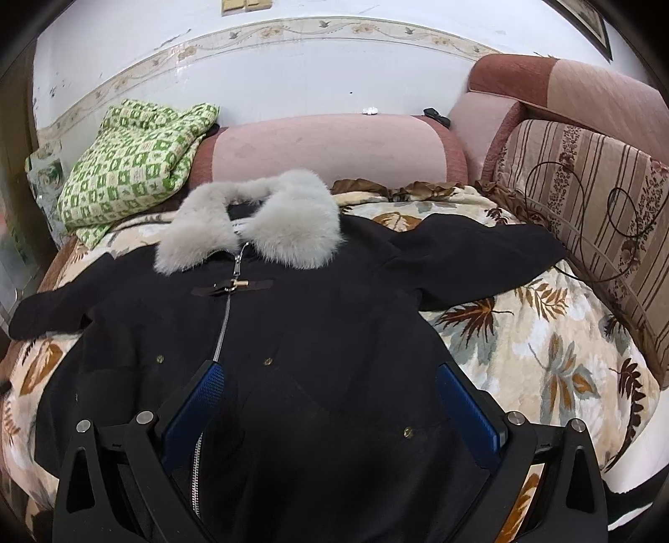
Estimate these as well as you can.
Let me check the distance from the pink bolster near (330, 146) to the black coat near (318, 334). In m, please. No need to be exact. 0.49 metres.
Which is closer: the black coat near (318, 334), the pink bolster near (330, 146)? The black coat.
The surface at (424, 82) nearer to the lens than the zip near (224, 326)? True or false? False.
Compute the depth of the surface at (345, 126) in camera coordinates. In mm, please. 585 millimetres.
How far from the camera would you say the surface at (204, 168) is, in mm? 548 millimetres.
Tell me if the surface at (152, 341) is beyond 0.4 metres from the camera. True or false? False.
